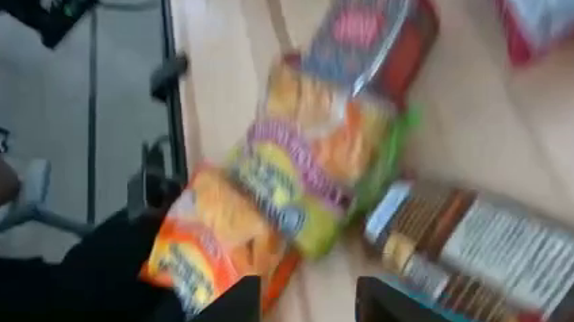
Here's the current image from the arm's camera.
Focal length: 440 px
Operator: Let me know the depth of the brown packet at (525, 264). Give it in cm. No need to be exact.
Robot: 23
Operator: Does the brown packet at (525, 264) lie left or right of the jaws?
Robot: right
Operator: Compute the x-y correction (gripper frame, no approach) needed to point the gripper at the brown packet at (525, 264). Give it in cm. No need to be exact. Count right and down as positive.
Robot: (13, 5)
